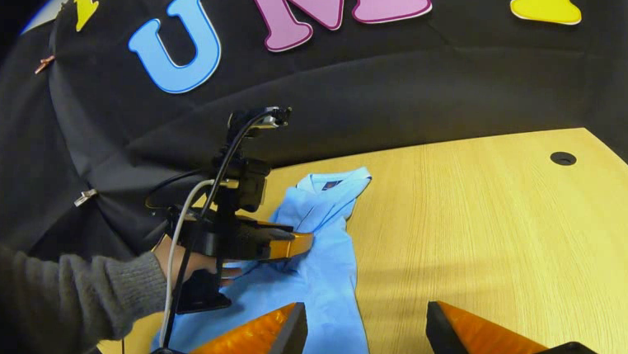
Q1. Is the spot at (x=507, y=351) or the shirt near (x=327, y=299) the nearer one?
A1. spot at (x=507, y=351)

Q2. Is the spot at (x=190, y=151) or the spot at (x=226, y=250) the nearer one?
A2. spot at (x=226, y=250)

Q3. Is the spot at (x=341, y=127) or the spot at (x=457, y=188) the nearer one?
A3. spot at (x=457, y=188)

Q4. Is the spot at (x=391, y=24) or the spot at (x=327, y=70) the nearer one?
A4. spot at (x=391, y=24)

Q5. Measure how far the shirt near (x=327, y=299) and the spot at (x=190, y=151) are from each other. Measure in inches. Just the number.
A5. 25.1

